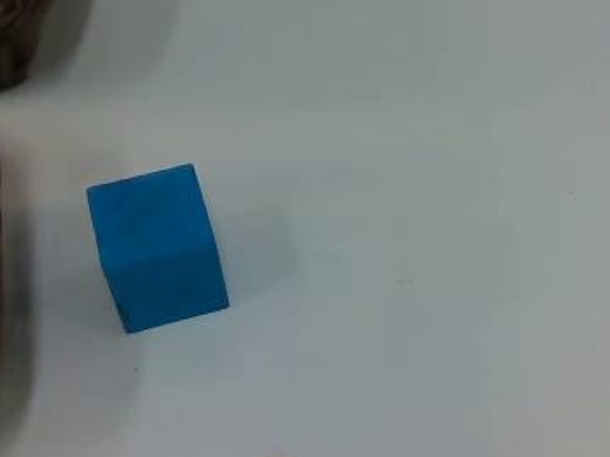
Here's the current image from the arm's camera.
Would the blue cube make it through a 3 cm-wide passage?
[A] No [B] Yes

A

